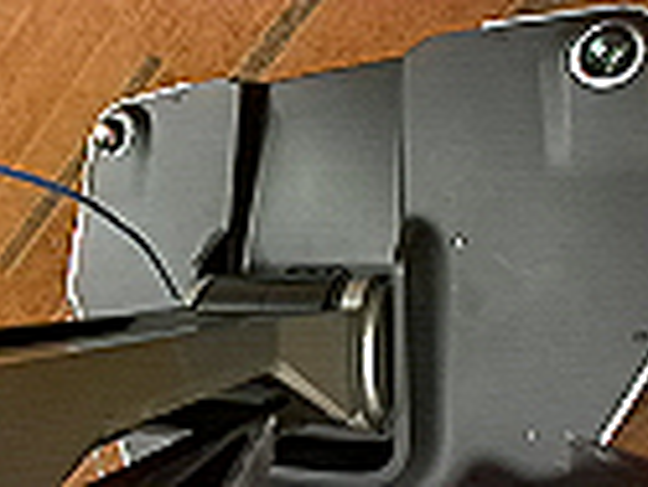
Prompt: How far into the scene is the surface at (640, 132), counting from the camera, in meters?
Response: 0.368 m.

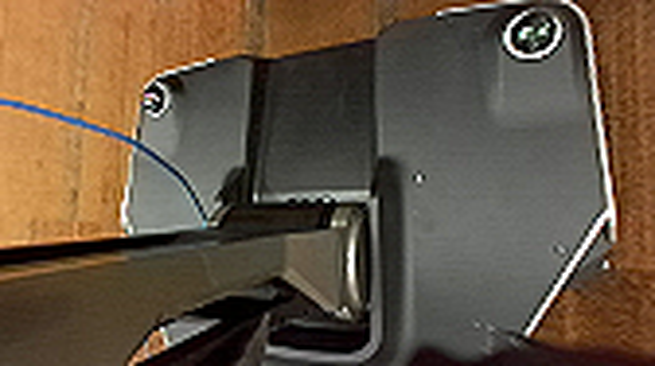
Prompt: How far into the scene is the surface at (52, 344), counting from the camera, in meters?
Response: 0.121 m.

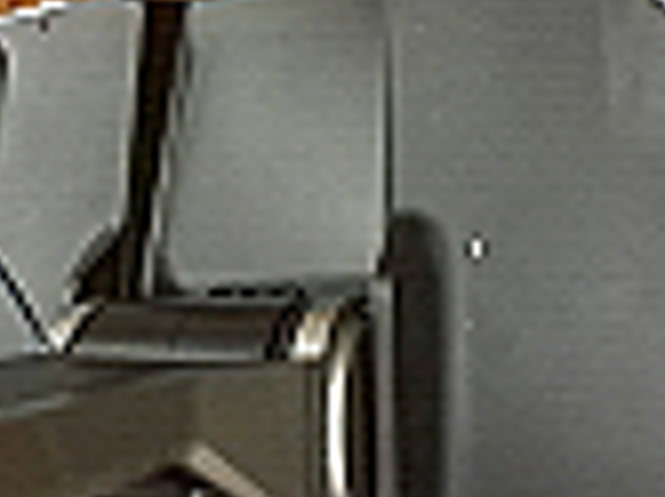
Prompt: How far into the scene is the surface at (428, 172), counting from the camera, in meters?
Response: 0.433 m.

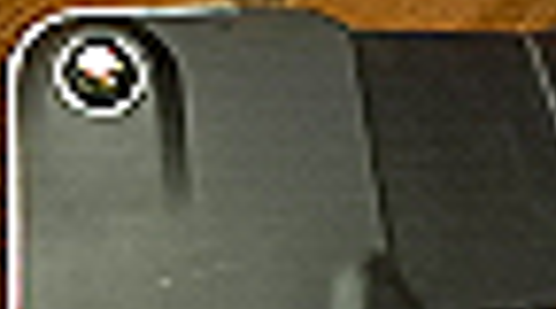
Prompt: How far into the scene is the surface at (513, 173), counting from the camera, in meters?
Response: 0.526 m.

